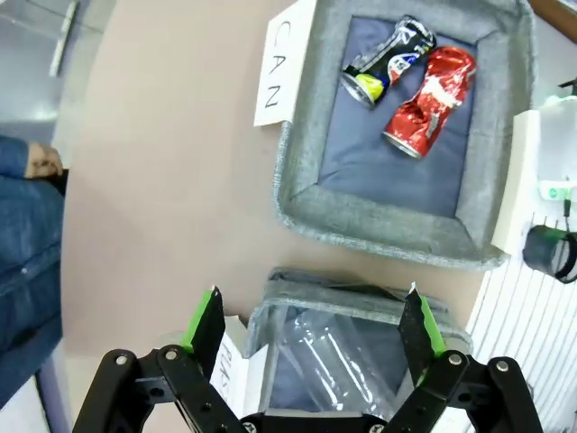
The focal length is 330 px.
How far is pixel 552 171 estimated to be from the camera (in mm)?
378

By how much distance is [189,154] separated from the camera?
38.6 centimetres

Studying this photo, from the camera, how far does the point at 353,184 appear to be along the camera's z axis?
35.5 cm

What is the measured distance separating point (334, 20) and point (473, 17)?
166 mm

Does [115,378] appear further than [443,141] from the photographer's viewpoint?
No

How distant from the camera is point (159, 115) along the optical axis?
38.8 cm

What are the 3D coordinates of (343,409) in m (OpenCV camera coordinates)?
(0.071, 0.244, 0.374)

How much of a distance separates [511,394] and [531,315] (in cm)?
55.2

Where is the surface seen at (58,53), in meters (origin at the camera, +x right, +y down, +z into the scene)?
(-1.308, -0.951, 1.345)

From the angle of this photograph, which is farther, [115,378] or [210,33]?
[210,33]

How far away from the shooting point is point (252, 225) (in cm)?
38.2

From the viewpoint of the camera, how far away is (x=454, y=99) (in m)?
0.289

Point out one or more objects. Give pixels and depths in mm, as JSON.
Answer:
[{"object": "can basket", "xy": [379, 230], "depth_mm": 328}, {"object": "plastic basket", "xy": [361, 311], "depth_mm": 273}]

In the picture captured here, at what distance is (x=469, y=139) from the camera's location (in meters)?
0.327

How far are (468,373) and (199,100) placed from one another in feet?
1.280

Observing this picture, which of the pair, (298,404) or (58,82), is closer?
(298,404)

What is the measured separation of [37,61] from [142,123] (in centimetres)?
170.3

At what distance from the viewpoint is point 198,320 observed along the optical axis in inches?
4.49
